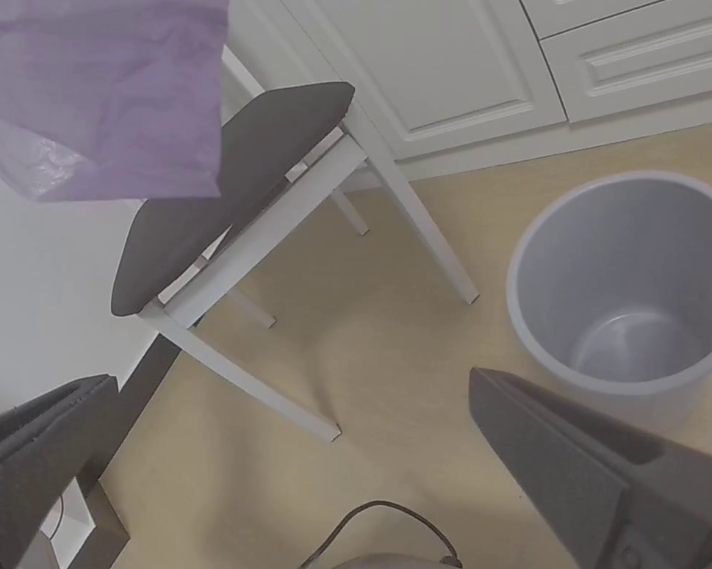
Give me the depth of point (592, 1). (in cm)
44.0 cm
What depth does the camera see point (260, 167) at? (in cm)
38.3 cm
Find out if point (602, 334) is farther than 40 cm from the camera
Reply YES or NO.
YES
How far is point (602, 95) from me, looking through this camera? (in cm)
57.3 cm
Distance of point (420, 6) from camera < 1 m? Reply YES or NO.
YES
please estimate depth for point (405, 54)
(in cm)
64.1 cm
